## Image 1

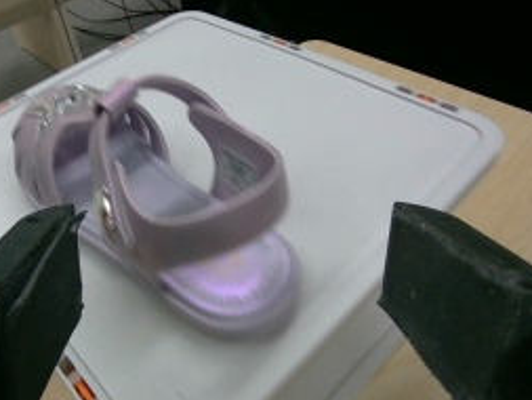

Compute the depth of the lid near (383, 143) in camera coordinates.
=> about 251 mm
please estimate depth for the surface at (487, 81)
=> about 1026 mm
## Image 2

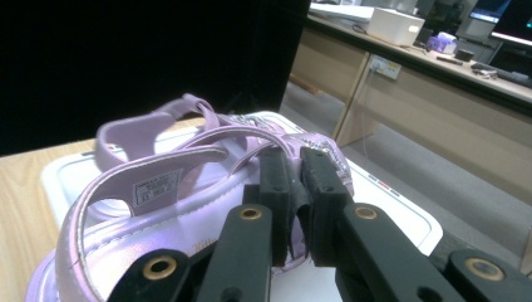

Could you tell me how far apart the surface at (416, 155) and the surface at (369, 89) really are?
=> about 875 mm
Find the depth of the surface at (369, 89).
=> about 1632 mm
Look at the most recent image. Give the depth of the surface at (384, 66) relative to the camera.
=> about 1504 mm
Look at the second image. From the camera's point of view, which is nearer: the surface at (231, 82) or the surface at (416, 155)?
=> the surface at (231, 82)
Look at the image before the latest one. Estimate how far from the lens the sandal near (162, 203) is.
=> about 207 mm
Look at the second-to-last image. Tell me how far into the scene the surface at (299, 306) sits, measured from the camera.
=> about 185 mm
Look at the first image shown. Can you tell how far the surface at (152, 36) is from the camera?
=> about 347 mm
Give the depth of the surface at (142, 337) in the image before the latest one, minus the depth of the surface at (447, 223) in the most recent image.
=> -1404 mm
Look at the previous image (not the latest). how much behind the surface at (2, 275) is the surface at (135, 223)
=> about 99 mm
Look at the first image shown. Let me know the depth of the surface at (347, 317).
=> about 183 mm
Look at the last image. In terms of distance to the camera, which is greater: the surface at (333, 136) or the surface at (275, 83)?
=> the surface at (333, 136)
